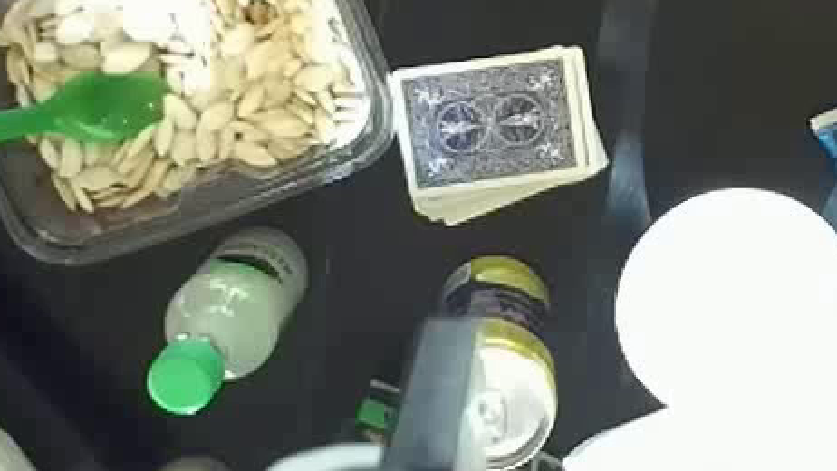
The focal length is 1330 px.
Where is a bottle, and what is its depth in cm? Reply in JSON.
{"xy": [236, 297], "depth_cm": 55.7}
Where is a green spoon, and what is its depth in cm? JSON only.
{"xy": [100, 107], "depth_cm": 59.5}
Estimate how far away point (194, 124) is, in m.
0.609
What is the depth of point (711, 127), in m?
0.669
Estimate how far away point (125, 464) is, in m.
0.672
